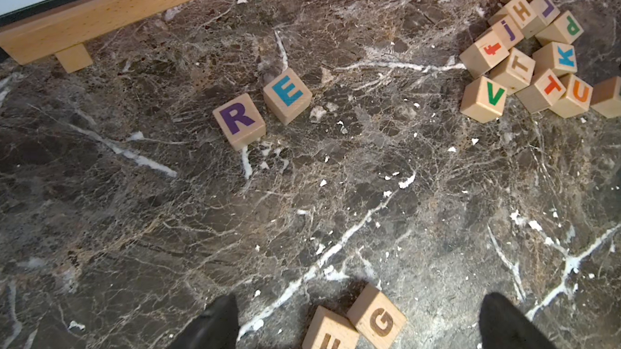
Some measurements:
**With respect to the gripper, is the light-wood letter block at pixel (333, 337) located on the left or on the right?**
Left

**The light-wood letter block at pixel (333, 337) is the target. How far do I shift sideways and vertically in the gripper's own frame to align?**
1.5 centimetres to the left, then 13.2 centimetres down

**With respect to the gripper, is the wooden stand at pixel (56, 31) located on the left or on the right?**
Left

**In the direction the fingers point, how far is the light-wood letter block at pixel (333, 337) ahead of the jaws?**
7.2 centimetres

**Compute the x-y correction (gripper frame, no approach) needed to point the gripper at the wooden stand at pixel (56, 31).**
18.8 centimetres to the left, then 5.3 centimetres up

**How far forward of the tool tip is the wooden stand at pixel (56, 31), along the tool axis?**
13.9 centimetres

